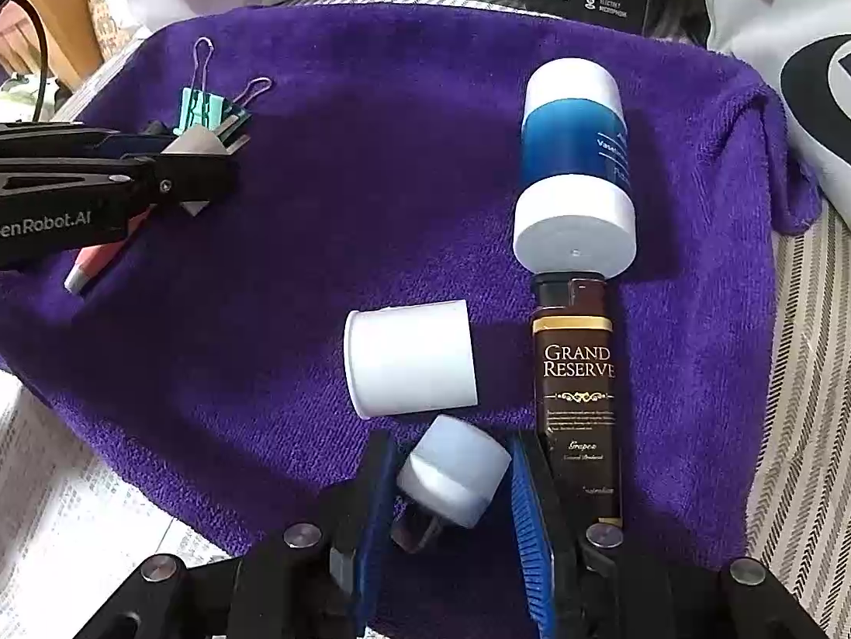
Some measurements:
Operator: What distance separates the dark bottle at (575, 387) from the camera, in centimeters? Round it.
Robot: 12cm
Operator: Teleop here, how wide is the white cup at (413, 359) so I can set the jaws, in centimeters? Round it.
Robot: 3cm
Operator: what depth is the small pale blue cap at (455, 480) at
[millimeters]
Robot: 105mm
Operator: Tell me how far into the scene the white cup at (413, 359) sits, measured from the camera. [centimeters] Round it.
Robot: 11cm
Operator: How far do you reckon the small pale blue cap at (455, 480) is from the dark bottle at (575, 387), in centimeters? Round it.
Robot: 4cm
